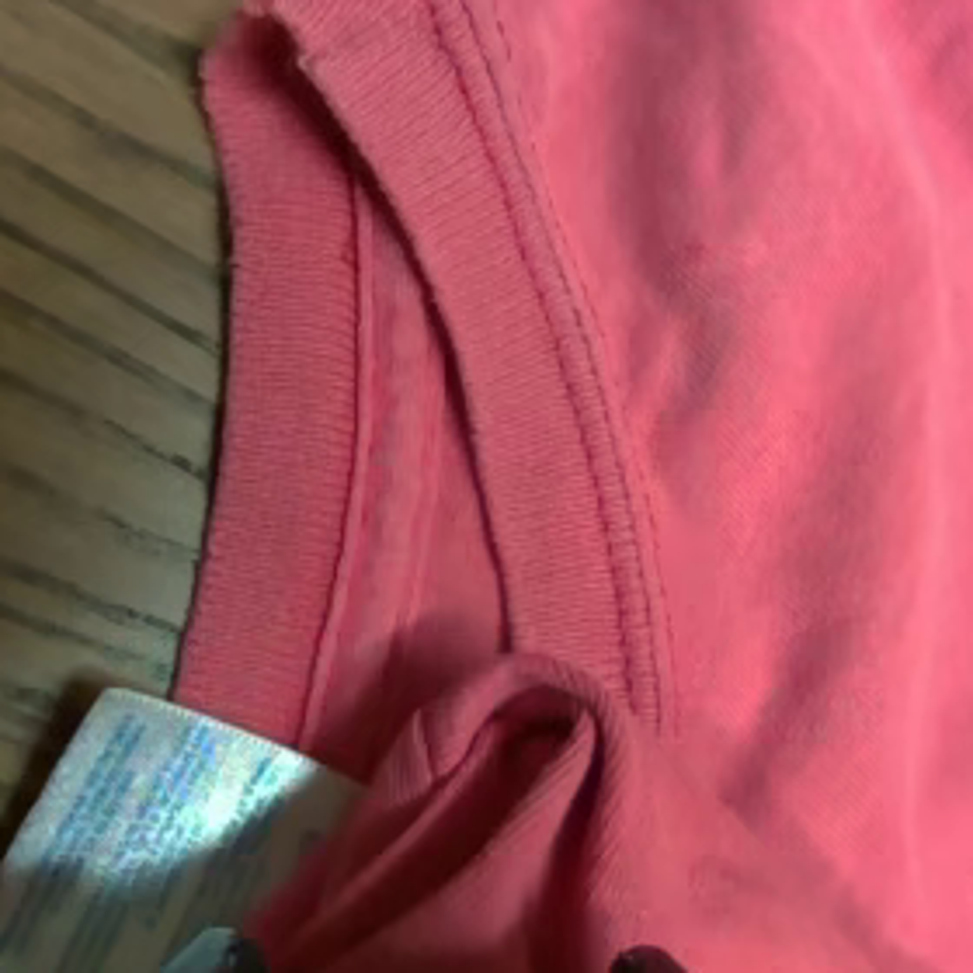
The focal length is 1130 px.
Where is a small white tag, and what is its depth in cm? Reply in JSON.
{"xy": [185, 811], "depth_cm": 11.7}
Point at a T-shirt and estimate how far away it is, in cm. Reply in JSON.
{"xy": [880, 568], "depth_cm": 14.7}
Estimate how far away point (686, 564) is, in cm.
13.8
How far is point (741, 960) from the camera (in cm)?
13.1
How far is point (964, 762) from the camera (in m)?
0.152
